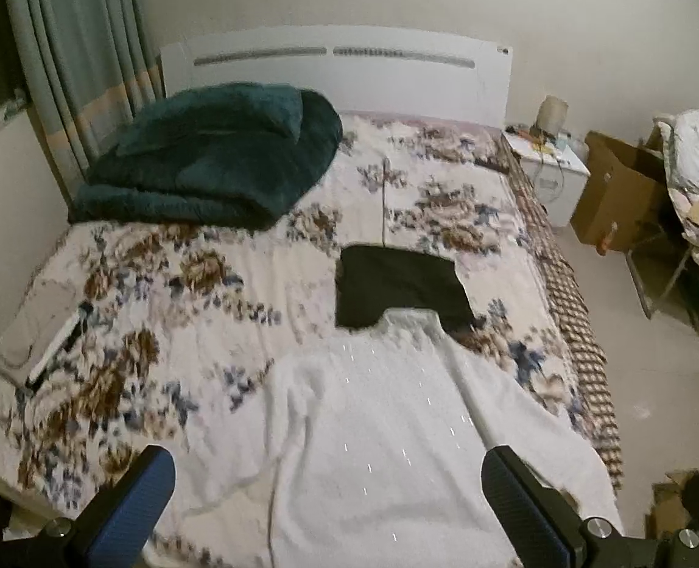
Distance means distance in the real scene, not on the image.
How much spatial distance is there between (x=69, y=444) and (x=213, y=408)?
0.370 meters

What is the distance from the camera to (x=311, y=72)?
65.16 inches

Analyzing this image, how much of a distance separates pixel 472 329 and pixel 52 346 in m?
1.061

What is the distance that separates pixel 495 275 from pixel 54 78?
5.649 ft

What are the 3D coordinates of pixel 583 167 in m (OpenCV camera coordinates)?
(1.202, -0.645, 1.591)

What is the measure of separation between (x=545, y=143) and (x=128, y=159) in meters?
1.919

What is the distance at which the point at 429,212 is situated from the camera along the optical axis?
1.152 meters

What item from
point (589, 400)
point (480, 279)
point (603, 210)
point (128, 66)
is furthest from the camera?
point (603, 210)

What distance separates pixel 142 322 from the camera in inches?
32.55

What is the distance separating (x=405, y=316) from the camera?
2.642ft

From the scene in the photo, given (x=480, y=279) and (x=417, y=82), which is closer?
(x=480, y=279)

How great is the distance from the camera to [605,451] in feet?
2.039

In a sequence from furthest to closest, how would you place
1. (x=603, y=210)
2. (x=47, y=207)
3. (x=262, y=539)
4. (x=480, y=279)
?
1. (x=603, y=210)
2. (x=47, y=207)
3. (x=480, y=279)
4. (x=262, y=539)

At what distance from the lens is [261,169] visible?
1.077 meters

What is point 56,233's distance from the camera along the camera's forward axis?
123.7 centimetres

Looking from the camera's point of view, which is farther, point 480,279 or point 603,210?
point 603,210

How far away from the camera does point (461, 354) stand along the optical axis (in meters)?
0.767

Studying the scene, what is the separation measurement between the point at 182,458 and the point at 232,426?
124mm

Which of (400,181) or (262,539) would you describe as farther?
(400,181)

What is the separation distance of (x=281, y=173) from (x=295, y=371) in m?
0.644

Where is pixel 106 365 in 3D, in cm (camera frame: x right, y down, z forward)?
(-58.1, 17.8, 73.8)

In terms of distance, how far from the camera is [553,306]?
0.889m

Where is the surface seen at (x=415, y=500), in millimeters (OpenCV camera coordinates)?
(124, 379, 574)
